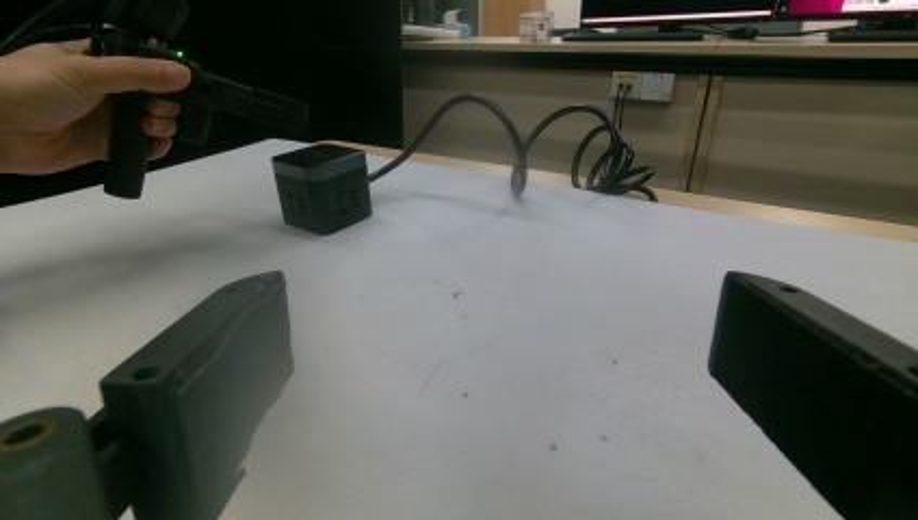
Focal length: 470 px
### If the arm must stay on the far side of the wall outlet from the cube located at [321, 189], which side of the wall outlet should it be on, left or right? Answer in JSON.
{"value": "right"}

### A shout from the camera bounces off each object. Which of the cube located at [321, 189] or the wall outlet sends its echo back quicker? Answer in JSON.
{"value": "the cube"}

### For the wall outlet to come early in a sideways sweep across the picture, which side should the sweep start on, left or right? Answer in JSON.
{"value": "right"}

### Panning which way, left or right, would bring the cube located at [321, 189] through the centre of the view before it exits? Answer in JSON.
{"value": "left"}

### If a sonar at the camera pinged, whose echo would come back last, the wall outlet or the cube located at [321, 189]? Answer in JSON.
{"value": "the wall outlet"}

